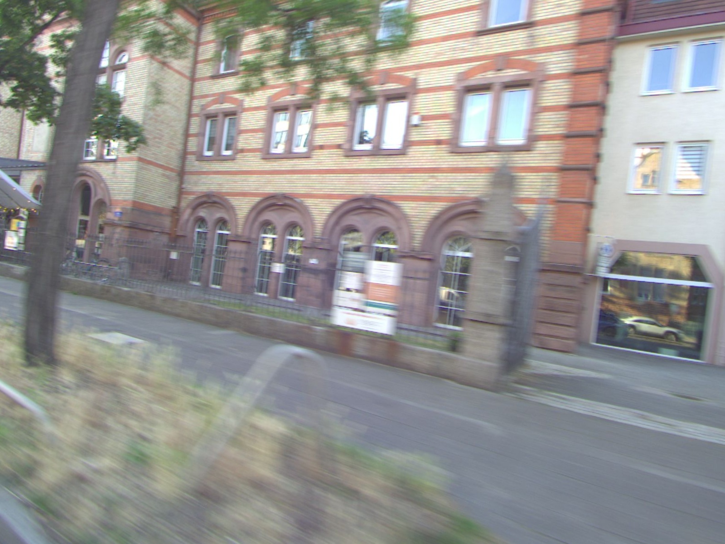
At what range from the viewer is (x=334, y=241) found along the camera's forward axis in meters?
14.5

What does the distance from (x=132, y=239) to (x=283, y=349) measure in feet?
39.4

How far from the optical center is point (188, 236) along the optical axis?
1769 centimetres

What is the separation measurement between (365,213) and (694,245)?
9.98 m

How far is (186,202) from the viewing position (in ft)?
58.1

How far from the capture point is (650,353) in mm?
14470

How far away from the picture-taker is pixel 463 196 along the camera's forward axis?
12.5 metres

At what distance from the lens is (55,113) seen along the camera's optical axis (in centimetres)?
407

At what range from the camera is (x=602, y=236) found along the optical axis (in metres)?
14.6

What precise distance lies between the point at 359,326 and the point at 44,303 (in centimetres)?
416

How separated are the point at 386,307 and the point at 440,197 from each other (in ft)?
22.2

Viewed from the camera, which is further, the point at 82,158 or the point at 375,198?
the point at 375,198

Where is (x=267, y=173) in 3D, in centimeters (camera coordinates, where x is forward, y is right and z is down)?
(1582, -340, -334)

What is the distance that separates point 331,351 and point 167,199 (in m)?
13.2

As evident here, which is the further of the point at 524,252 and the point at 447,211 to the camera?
the point at 447,211

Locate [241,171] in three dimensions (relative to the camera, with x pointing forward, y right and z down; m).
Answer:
(16.41, -4.48, -3.58)

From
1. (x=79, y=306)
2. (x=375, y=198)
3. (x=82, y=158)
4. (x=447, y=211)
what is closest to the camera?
(x=82, y=158)

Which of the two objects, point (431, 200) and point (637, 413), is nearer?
point (637, 413)

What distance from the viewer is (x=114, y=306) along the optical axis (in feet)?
30.7

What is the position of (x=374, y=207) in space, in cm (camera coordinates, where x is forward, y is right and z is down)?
(1378, 35, -190)

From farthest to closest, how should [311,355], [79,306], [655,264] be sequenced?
[655,264], [79,306], [311,355]

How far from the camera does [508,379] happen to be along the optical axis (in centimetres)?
670

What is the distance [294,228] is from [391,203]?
4.07m
